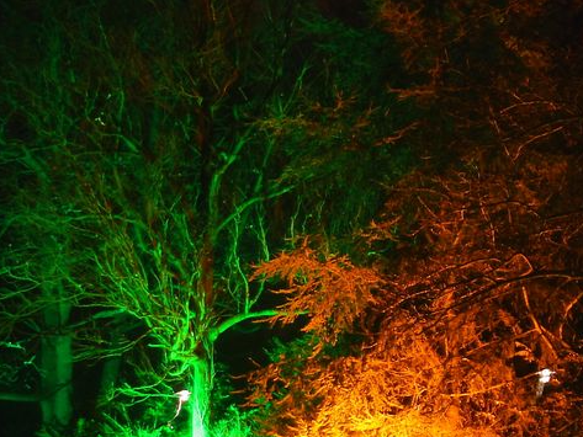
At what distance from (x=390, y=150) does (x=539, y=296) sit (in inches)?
126

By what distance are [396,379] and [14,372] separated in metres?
9.84

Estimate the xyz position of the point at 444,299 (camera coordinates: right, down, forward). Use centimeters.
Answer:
(183, 97, 1470)

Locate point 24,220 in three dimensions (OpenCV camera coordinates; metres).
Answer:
(-4.48, 0.04, 20.88)

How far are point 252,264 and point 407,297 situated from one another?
5251 mm

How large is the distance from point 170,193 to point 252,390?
3665 mm

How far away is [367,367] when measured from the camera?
53.7ft

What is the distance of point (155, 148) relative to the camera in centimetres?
2014

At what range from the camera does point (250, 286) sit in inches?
895

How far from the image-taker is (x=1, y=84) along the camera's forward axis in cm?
2228

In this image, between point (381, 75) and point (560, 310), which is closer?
point (560, 310)

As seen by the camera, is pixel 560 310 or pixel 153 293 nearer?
pixel 560 310

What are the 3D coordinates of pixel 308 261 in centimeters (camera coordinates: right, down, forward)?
(24, 60, 1728)

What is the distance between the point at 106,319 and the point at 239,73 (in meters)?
8.44

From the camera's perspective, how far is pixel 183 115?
20.4 meters

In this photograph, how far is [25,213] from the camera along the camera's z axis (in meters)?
20.7

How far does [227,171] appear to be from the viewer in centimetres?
2087

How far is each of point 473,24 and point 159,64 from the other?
6326mm

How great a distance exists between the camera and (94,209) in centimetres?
1961

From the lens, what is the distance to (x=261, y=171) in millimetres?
20415
